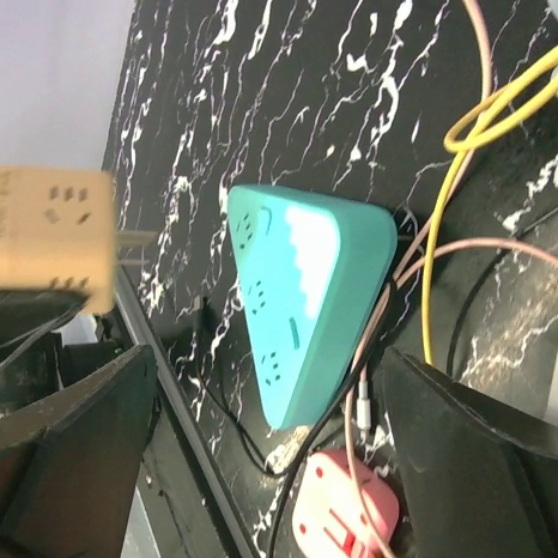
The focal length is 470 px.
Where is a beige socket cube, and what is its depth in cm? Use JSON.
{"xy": [42, 220], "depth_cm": 20.4}
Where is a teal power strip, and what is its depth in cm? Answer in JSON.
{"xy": [313, 252], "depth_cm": 21.2}
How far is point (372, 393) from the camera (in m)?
0.246
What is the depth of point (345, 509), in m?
0.240
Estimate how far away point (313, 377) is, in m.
0.238
